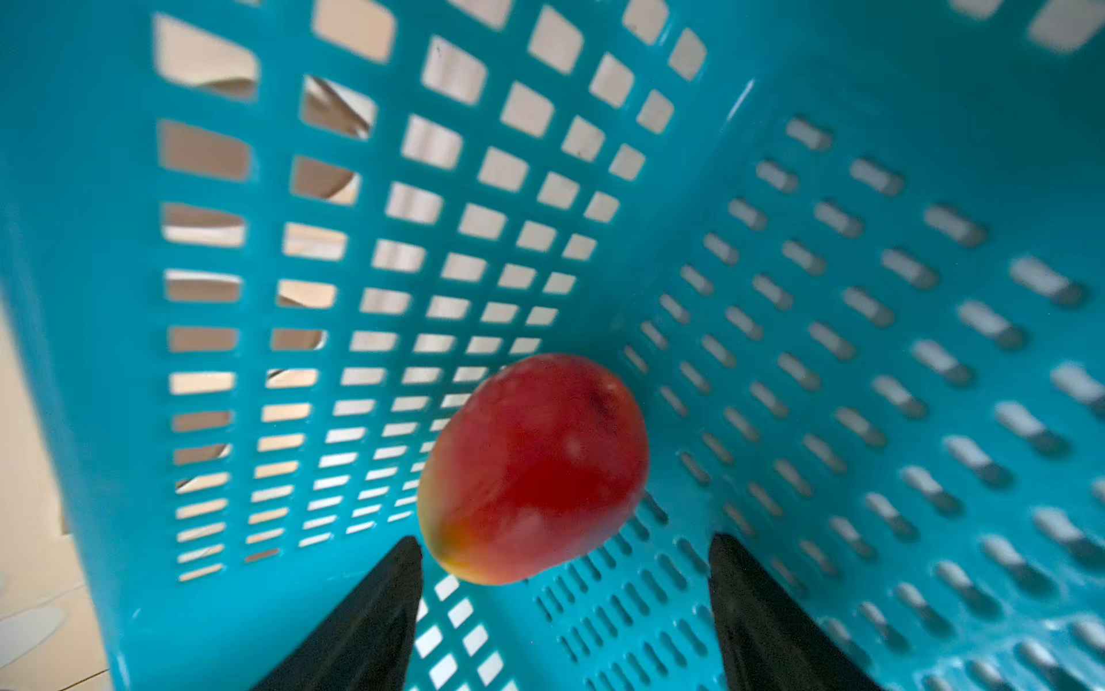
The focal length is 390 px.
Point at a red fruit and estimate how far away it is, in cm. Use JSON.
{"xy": [535, 473], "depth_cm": 7.9}
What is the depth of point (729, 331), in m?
0.096
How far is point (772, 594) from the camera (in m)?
0.075
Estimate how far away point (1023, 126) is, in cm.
6.2
